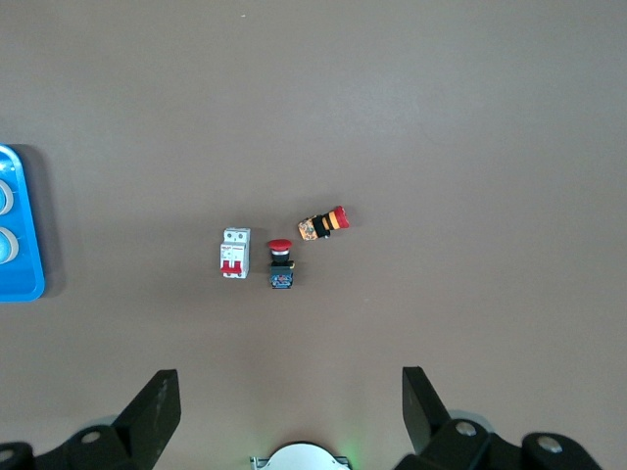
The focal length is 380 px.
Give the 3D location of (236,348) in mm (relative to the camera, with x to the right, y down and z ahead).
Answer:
(-143, 201, 680)

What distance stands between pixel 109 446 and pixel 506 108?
65.0 centimetres

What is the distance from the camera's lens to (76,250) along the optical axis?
0.649 metres

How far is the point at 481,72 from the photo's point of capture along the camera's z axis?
0.573 m

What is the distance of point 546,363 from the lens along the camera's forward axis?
674mm

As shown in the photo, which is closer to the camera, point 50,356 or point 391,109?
point 391,109

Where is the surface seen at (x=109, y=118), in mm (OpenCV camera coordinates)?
(-330, -188, 601)

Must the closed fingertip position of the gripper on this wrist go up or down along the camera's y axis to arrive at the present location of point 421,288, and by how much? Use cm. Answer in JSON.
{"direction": "down", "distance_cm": 2.9}

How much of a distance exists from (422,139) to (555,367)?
47.6 centimetres

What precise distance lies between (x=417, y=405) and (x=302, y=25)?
58.0cm

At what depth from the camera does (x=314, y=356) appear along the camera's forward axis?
0.680 metres

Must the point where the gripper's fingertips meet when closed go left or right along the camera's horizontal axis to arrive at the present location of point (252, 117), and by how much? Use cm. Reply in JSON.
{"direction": "left", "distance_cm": 8.9}

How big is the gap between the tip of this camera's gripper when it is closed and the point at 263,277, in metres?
0.494

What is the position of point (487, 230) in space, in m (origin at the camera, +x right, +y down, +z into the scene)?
(0.284, -0.010, 0.625)

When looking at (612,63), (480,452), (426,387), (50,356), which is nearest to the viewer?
(480,452)

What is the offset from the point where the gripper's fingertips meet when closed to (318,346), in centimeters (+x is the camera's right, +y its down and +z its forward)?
(1.6, 13.6, 51.2)

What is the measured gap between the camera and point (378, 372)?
0.685m

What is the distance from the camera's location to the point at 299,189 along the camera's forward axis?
2.024 feet

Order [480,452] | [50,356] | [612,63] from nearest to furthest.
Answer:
[480,452] < [612,63] < [50,356]

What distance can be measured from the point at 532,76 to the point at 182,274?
0.645 meters

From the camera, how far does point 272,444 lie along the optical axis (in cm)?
72.2

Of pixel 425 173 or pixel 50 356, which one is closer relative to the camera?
pixel 425 173

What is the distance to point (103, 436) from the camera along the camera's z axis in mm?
104

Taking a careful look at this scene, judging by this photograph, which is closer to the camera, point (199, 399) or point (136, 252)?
point (136, 252)

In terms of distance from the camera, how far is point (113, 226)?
63.8 cm

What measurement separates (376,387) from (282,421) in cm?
19.0

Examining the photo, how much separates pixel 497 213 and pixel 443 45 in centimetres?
27.7
